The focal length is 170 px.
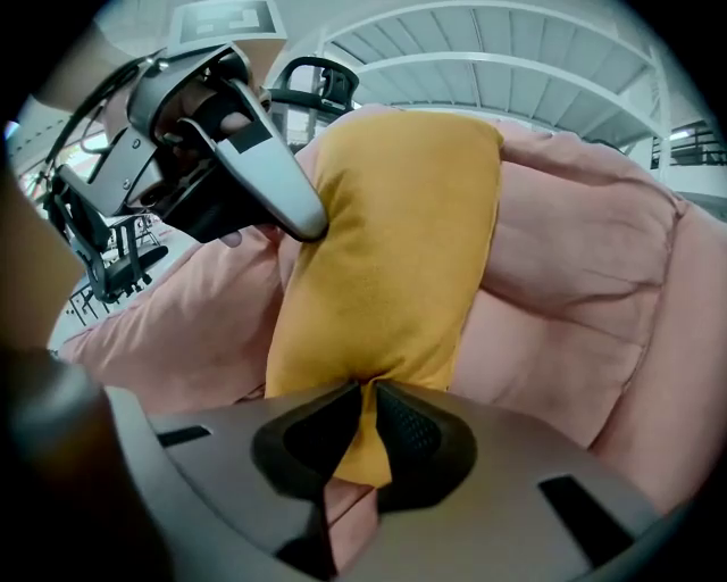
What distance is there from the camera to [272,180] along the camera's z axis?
6.7cm

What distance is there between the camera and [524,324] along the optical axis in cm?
13.7

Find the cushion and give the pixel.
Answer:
(398, 239)

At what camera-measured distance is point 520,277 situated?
0.413ft

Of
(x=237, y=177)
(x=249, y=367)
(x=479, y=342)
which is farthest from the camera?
(x=249, y=367)

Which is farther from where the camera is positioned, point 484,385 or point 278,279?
point 278,279

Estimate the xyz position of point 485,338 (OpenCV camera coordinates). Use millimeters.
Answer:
(125, 45, 155)

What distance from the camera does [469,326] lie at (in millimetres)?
166

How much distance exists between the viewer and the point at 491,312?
0.510ft

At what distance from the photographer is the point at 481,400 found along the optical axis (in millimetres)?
140

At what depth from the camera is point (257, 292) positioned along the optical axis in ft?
0.61

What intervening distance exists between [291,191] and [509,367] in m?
0.23

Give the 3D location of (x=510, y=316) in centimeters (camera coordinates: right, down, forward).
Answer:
(14.8, 2.2, 14.4)

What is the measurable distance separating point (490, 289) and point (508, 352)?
0.07 metres

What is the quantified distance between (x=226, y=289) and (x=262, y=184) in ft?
0.52

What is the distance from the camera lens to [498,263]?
0.14m

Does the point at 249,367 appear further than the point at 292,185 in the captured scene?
Yes

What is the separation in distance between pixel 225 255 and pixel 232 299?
5.4cm
